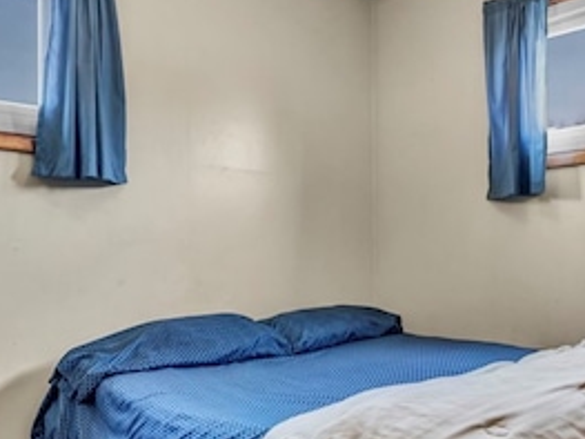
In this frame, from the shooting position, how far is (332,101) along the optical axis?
138 inches

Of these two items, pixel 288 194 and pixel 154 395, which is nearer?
pixel 154 395

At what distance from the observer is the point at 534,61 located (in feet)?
8.65

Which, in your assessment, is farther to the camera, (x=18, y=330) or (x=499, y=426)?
(x=18, y=330)

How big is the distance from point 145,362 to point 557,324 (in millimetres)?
1746

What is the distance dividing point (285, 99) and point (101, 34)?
927 mm

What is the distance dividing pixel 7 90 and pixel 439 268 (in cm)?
205

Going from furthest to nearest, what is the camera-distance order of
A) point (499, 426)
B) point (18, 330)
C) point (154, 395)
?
1. point (18, 330)
2. point (154, 395)
3. point (499, 426)

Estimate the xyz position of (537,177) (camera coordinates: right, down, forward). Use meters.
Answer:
(1.15, -0.21, 2.57)

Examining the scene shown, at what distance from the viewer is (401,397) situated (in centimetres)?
123

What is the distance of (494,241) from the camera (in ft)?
9.33

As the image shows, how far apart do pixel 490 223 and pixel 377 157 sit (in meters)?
0.97

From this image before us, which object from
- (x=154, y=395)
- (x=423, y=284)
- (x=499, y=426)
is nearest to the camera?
(x=499, y=426)

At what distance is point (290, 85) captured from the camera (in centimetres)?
337

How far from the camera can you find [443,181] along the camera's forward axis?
3149 millimetres

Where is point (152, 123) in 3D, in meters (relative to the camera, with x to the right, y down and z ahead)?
(-0.58, -0.42, 2.96)

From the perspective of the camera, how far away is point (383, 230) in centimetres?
354

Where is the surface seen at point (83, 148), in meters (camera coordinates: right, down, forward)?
(-0.77, -0.27, 2.67)

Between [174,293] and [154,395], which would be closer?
[154,395]

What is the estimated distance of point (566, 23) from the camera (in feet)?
8.64

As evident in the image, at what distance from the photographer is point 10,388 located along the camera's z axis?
2.56 meters

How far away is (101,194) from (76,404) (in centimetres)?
91

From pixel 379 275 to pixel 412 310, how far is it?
0.35 meters
